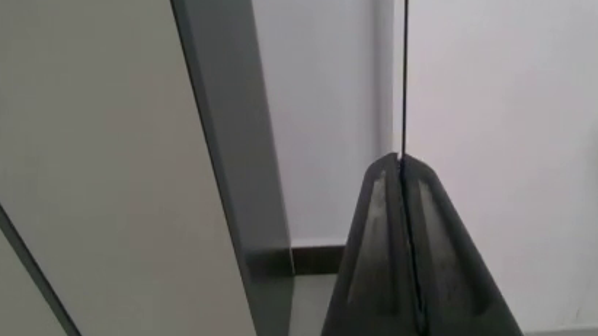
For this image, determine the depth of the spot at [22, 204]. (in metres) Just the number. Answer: 0.608
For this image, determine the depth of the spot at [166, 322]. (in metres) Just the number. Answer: 0.724
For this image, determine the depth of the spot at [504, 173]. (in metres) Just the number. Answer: 0.541
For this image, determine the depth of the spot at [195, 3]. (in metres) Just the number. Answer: 0.492
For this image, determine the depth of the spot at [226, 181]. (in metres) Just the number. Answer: 0.571
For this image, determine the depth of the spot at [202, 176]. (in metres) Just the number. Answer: 0.566
